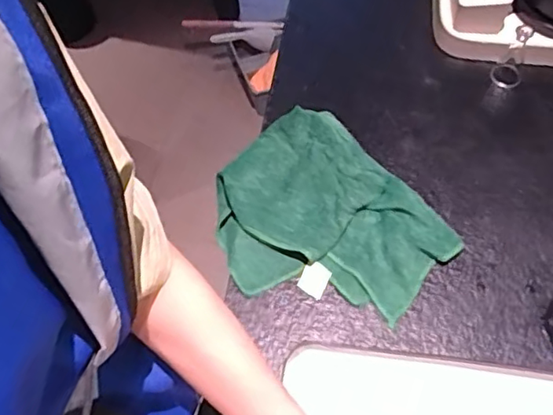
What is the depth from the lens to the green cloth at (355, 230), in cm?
61.9
